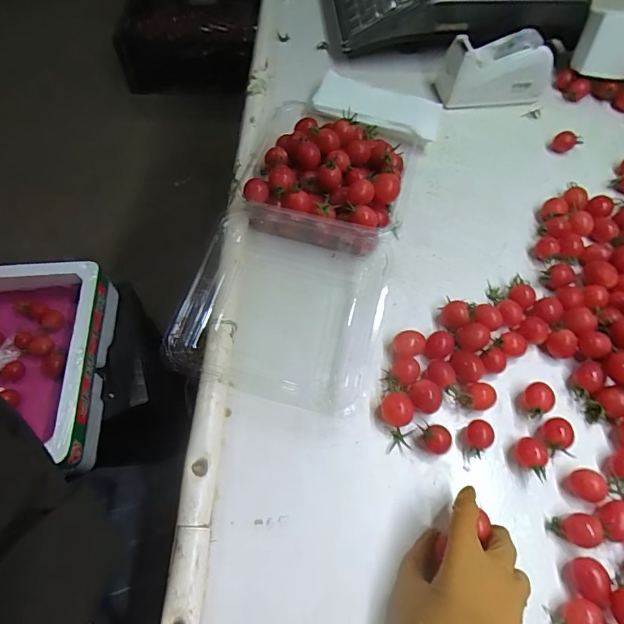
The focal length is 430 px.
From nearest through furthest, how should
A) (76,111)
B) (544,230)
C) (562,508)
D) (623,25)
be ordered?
(562,508) < (544,230) < (623,25) < (76,111)

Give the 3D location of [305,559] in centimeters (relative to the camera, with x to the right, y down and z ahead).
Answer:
(-0.5, 19.2, 33.5)

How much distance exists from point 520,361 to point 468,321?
0.207ft

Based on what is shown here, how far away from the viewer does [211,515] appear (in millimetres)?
340

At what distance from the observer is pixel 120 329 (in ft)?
2.23

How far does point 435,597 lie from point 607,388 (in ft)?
0.80

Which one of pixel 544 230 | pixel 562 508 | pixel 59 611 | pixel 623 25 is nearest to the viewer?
pixel 59 611

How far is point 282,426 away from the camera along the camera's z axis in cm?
38.3

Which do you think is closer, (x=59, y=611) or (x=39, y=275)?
(x=59, y=611)

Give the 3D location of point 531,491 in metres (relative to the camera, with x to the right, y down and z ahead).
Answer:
(0.186, 0.152, 0.366)

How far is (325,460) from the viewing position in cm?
37.2

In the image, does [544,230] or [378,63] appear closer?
[544,230]

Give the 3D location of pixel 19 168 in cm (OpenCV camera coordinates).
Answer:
(-102.2, -50.4, 151.5)

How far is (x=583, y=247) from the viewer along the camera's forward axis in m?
0.47

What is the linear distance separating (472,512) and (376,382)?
0.13 metres

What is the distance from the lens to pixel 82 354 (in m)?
0.56

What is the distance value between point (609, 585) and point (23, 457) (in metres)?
0.43

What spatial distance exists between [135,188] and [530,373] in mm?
1535

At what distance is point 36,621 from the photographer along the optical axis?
29.1cm

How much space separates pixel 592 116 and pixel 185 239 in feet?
4.44

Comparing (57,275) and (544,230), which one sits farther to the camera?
(57,275)

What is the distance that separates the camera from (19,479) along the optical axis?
0.29m

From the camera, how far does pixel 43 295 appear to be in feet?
2.06
